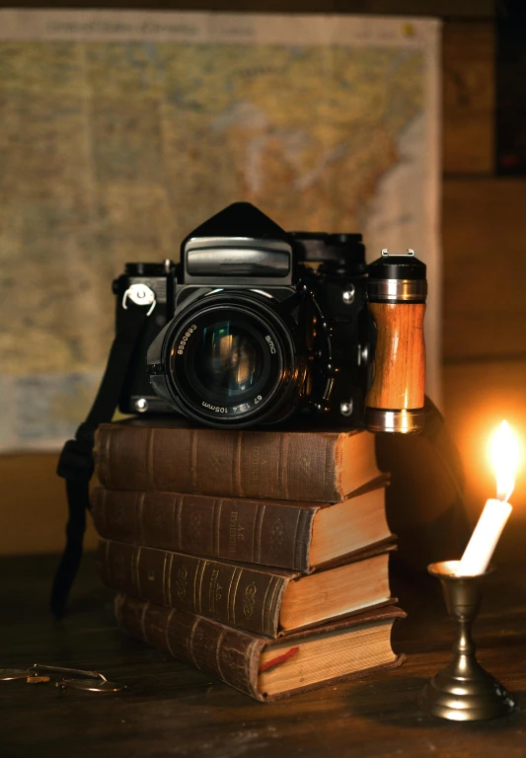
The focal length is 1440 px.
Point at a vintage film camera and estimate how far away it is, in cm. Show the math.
Pixel: (279, 330)
Endpoints: (116, 315), (421, 341)
Size in pixels = sqrt((421 - 116)^2 + (341 - 315)^2) = 306 px
Physical size: about 22.0 cm
Distance = focal length * physical size / size in pixels = 1440 * 22.0 / 306 = 103.5 cm
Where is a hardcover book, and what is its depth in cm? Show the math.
Pixel: (243, 526)
Endpoints: (92, 514), (391, 535)
Size in pixels = sqrt((391 - 92)^2 + (535 - 514)^2) = 300 px
Physical size: about 21.3 cm
Distance = focal length * physical size / size in pixels = 1440 * 21.3 / 300 = 102.2 cm
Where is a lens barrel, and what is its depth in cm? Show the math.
Pixel: (232, 361)
Endpoints: (164, 340), (301, 385)
Size in pixels = sqrt((301 - 164)^2 + (385 - 340)^2) = 144 px
Physical size: about 10.0 cm
Distance = focal length * physical size / size in pixels = 1440 * 10.0 / 144 = 100.0 cm
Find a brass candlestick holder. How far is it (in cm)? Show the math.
Pixel: (464, 669)
Endpoints: (456, 561), (470, 720)
Size in pixels = sqrt((470 - 456)^2 + (720 - 561)^2) = 160 px
Physical size: about 10.3 cm
Distance = focal length * physical size / size in pixels = 1440 * 10.3 / 160 = 92.7 cm
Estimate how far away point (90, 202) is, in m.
1.40
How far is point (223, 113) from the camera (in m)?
1.41
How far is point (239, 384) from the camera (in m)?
1.02
